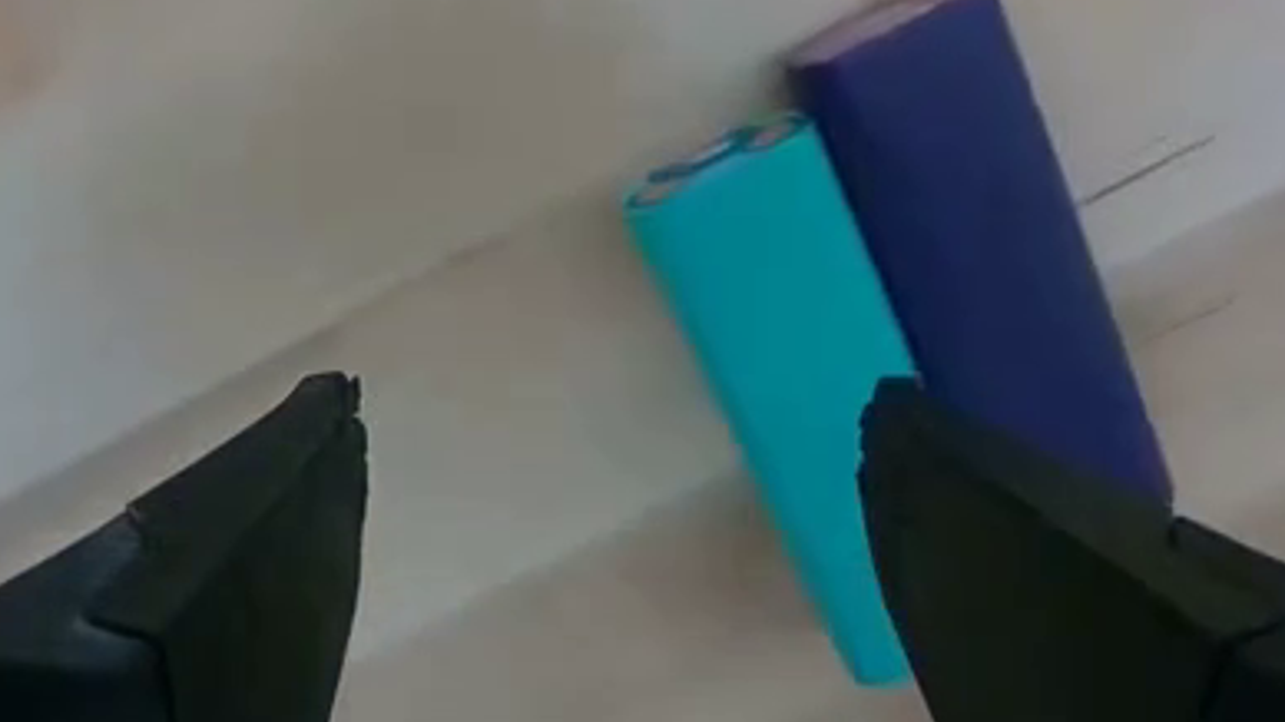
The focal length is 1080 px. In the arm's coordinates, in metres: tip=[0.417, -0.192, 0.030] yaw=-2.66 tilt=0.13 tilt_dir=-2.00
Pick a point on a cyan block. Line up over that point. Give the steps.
Cyan block: pixel (783, 375)
Spot straight below the gripper: (570, 313)
Offset right in the picture ≈ 0.024 m
Offset up in the picture ≈ -0.004 m
Picture right, in the arm's axes = (cos(yaw), sin(yaw)) = (cos(-2.66), sin(-2.66)) = (-0.886, -0.463)
Picture up, in the arm's axes = (-sin(yaw), cos(yaw)) = (0.463, -0.886)
Move = offset right × picture right + offset up × picture up = 0.024 × (-0.886, -0.463) + (-0.004) × (0.463, -0.886) = (-0.023, -0.008) m
Target = tip + move = (0.417, -0.192) + (-0.023, -0.008) = (0.394, -0.200) m
Distance to move = √((-0.023)² + (-0.008)²) = 0.024 m
Lined up before moving (within 0.02 m)? 0.024 ≥ 0.02, so no
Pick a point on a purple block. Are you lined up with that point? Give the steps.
Purple block: pixel (981, 226)
Spot straight below the gripper: (570, 313)
Offset right in the picture ≈ 0.047 m
Offset up in the picture ≈ 0.014 m
Picture right, in the arm's axes = (cos(yaw), sin(yaw)) = (cos(-2.66), sin(-2.66)) = (-0.886, -0.463)
Picture up, in the arm's axes = (-sin(yaw), cos(yaw)) = (0.463, -0.886)
Move = offset right × picture right + offset up × picture up = 0.047 × (-0.886, -0.463) + 0.014 × (0.463, -0.886) = (-0.035, -0.034) m
Target = tip + move = (0.417, -0.192) + (-0.035, -0.034) = (0.382, -0.226) m
Distance to move = √((-0.035)² + (-0.034)²) = 0.049 m
Lined up (within 0.02 m)? 0.049 ≥ 0.02, so no
